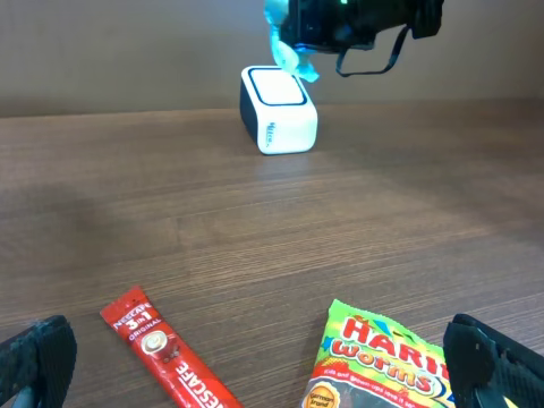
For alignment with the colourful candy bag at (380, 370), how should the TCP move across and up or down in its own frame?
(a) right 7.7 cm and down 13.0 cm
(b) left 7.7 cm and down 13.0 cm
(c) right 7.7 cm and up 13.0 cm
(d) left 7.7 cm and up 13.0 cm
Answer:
a
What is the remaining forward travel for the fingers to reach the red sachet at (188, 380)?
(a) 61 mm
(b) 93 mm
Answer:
b
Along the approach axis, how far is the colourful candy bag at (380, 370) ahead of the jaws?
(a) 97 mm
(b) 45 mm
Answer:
a
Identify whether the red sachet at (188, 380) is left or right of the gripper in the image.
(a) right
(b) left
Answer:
b
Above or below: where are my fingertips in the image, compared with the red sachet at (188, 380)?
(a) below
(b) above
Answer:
b
